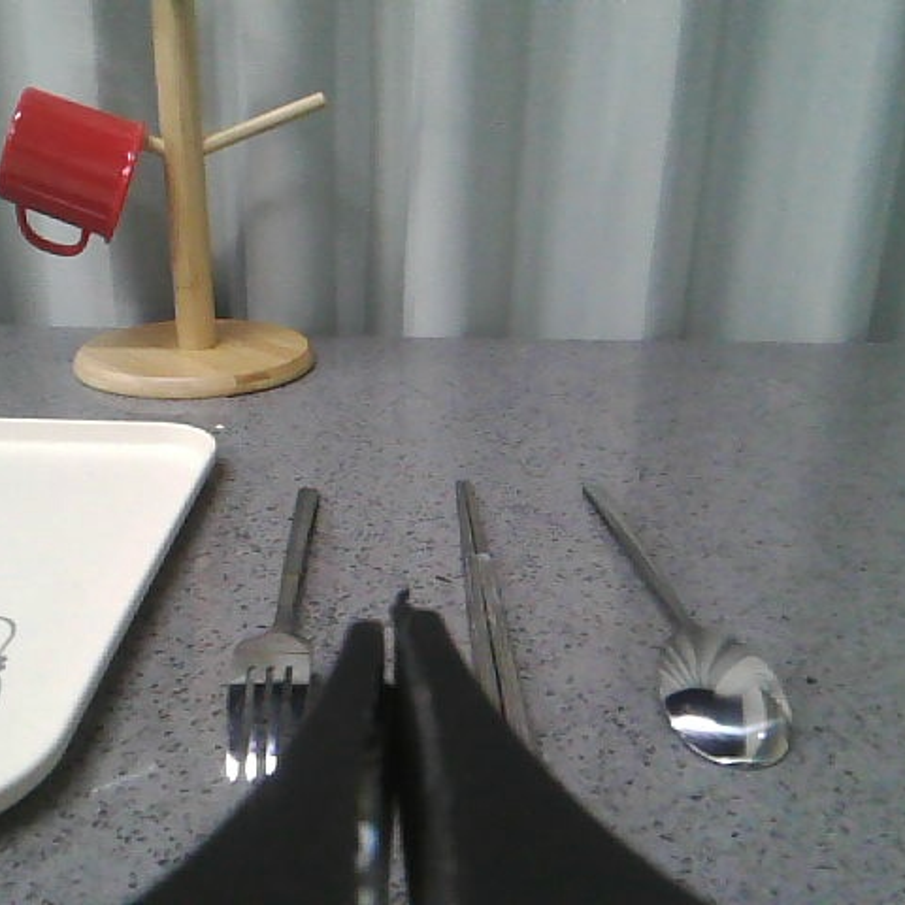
[request] To give the shiny spoon handle seen at [596, 498] more sideways clearance from the fork seen at [268, 683], which way should the shiny spoon handle seen at [596, 498] be slid in the image, right or left? Format: JSON
[reply] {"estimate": "right"}
[request] Working up from the photo's lower edge, would the fork seen at [268, 683] be met sooner than the shiny spoon handle seen at [596, 498]? Format: JSON
[reply] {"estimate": "yes"}
[request] Hit the fork seen at [268, 683] sideways toward the nearest side edge of the frame. Which way is that, right or left? Format: JSON
[reply] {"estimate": "left"}
[request] If a flash went off at the camera, which object would its light reach first, the shiny spoon handle seen at [596, 498] or the fork seen at [268, 683]? Format: JSON
[reply] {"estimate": "the fork"}
